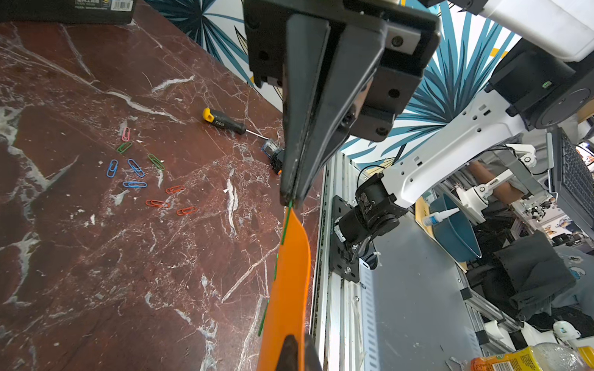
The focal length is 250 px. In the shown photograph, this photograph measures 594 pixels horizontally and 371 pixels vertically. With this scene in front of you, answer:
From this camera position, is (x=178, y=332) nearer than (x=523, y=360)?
Yes

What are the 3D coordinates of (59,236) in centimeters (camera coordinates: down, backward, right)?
(4.8, -25.5, -24.1)

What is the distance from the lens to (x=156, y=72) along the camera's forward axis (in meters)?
0.49

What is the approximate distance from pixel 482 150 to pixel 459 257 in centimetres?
59.8

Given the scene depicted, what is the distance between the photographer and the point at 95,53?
1.387 ft

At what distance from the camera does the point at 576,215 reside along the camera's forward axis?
61.0cm

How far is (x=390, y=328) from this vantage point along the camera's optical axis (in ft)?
1.55

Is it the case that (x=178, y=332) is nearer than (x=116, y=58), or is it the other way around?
(x=178, y=332)

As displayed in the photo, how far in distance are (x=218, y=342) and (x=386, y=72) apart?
11.94 inches

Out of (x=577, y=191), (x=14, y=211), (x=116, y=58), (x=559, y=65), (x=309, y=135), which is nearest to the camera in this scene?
(x=309, y=135)

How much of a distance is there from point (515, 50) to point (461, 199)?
1.09 m

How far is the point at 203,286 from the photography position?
1.027ft

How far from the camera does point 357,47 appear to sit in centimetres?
12.1

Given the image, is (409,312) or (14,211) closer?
(14,211)

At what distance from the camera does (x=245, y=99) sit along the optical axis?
63.1 cm

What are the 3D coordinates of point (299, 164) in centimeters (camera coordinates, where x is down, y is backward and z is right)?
(-0.8, -11.4, 0.1)

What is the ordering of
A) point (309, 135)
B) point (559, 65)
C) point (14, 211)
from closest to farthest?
point (309, 135) → point (14, 211) → point (559, 65)

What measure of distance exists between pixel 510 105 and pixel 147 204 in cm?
49.0

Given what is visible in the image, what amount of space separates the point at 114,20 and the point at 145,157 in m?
0.29

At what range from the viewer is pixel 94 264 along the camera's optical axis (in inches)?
10.20

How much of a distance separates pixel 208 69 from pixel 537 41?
574 mm

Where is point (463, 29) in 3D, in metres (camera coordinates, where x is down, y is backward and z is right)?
(-0.323, -0.584, 0.370)

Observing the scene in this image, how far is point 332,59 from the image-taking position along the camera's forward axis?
0.12 metres
